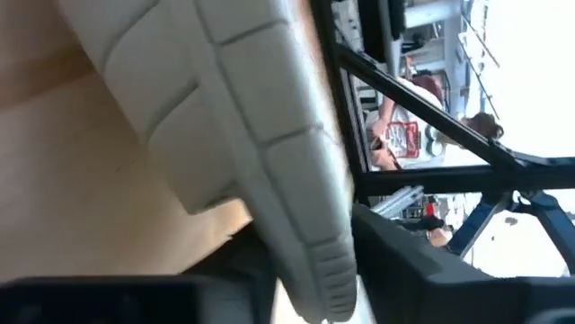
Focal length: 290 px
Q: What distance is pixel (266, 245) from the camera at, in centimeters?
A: The z-distance from the camera to pixel (266, 245) is 7.6 cm.
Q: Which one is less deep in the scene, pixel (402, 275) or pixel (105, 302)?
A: Between pixel (402, 275) and pixel (105, 302), the one more in the foreground is pixel (105, 302).
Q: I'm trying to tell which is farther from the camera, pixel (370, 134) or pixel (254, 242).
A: For pixel (370, 134) versus pixel (254, 242), the deeper object is pixel (370, 134).
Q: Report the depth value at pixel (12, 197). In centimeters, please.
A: Looking through the camera, pixel (12, 197) is about 8.2 cm away.
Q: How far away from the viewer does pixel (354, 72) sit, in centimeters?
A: The estimated depth of pixel (354, 72) from the camera is 38.3 cm.
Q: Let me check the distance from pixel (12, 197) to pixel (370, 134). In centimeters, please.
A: Measured point to point, pixel (12, 197) and pixel (370, 134) are 147.6 cm apart.
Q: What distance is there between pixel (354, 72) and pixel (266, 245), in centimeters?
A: The straight-line distance between pixel (354, 72) and pixel (266, 245) is 35.1 cm.
